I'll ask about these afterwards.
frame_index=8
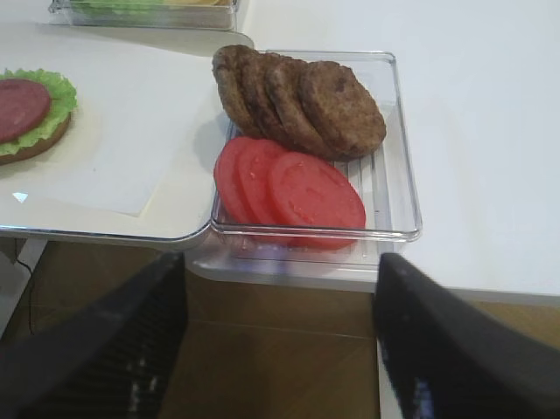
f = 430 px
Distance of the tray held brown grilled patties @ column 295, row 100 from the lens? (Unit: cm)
32.4
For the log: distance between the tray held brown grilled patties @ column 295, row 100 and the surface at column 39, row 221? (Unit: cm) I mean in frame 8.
21.3
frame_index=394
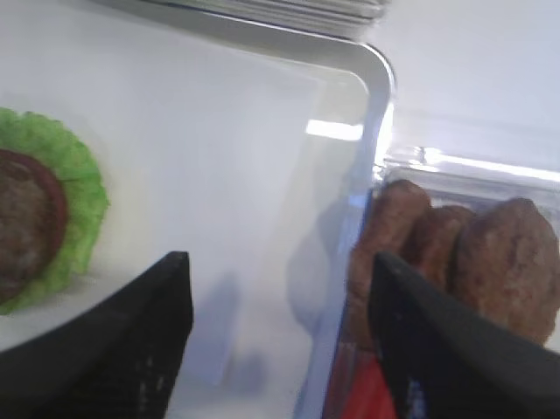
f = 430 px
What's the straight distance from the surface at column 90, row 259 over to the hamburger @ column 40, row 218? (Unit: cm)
4.3
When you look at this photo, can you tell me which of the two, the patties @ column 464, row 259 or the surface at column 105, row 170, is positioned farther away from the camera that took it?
surface at column 105, row 170
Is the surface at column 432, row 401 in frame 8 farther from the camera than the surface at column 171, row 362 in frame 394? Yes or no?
no
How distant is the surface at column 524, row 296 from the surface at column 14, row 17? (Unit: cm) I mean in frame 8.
56.5
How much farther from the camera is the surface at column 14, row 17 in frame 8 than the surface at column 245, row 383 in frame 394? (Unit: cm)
21.6
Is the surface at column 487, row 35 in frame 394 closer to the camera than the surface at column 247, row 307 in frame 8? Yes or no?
yes
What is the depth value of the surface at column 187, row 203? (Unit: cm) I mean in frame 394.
26.3
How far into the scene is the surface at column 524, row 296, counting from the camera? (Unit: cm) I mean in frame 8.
29.3
